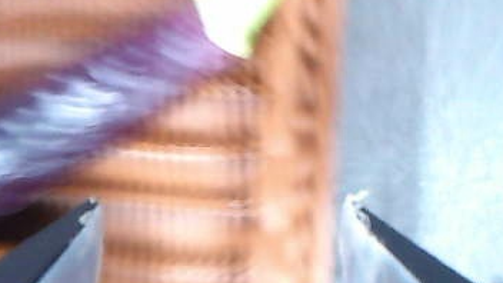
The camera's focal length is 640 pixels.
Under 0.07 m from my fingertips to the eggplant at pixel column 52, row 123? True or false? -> False.
